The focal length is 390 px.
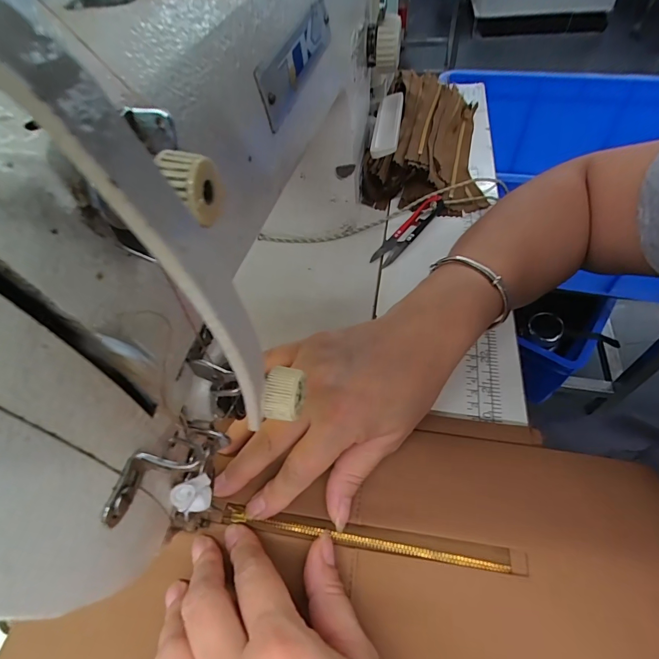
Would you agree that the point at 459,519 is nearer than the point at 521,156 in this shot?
Yes

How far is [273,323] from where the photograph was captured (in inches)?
12.91

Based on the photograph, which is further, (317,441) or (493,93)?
(493,93)

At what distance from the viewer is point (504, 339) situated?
297 mm

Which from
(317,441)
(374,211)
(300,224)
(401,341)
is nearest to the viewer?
(317,441)

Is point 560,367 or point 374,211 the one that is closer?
point 374,211

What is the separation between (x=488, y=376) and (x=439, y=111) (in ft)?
1.101

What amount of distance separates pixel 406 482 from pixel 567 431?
0.993ft

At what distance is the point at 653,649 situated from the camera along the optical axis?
0.188 metres

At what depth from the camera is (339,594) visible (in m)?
0.198

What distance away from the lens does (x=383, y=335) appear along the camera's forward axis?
23.3 centimetres

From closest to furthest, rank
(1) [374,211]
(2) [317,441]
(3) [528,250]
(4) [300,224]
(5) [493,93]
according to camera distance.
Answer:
(2) [317,441] < (3) [528,250] < (4) [300,224] < (1) [374,211] < (5) [493,93]

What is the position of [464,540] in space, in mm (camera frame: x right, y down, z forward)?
(76, 119, 219)

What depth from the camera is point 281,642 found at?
155 mm

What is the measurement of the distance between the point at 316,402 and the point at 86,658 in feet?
0.624

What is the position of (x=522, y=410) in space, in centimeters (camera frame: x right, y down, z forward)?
(13.2, 5.6, 26.6)

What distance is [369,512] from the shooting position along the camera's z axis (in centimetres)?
23.1

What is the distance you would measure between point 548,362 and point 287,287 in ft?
2.048

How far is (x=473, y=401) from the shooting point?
27.5 centimetres

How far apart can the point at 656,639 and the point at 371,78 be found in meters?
0.459

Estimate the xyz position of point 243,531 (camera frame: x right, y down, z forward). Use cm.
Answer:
(-5.0, 11.6, 22.3)

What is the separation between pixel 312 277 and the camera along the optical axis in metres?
0.359

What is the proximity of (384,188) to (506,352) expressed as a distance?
21.0cm
